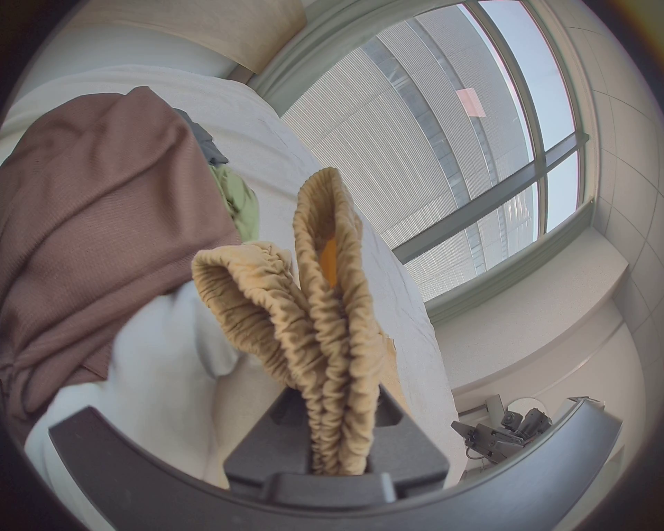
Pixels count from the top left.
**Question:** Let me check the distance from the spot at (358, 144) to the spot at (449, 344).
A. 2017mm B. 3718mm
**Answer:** A.

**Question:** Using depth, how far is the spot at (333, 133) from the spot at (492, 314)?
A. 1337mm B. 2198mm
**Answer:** B.

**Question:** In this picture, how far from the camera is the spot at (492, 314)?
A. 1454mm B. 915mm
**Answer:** A.

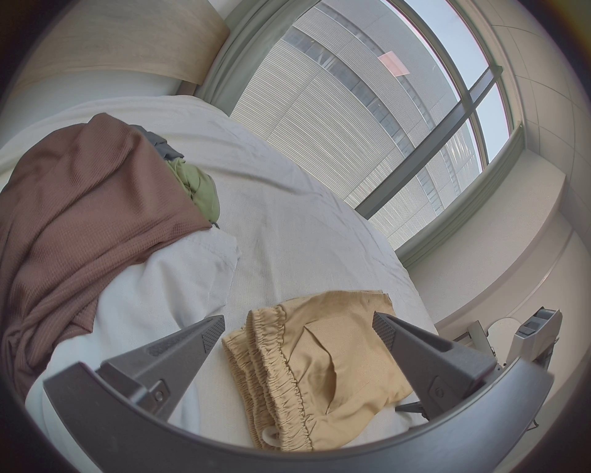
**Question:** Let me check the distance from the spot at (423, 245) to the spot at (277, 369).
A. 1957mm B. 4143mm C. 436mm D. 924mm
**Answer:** A.

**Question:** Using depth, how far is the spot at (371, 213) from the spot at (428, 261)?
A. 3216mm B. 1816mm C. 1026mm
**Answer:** C.

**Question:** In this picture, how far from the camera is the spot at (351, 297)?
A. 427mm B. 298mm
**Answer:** B.

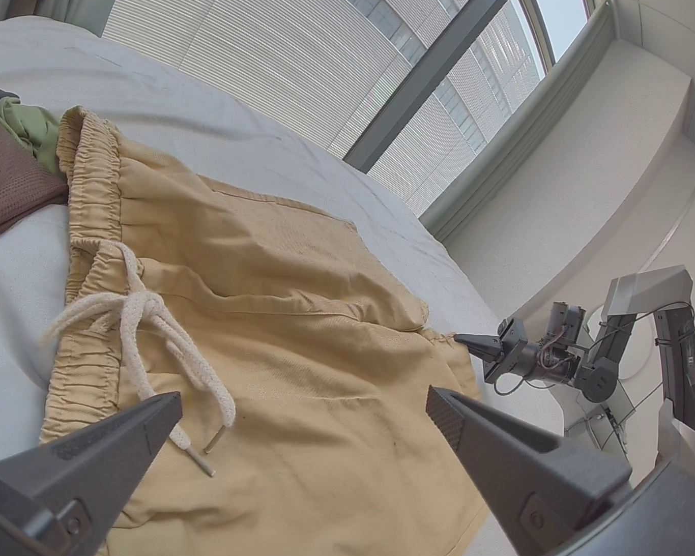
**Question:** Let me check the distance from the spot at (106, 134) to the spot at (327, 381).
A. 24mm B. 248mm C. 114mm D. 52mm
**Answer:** B.

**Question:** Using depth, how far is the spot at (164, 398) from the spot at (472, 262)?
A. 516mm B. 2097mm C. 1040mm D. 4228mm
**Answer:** B.

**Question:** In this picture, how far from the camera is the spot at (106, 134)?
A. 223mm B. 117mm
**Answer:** B.

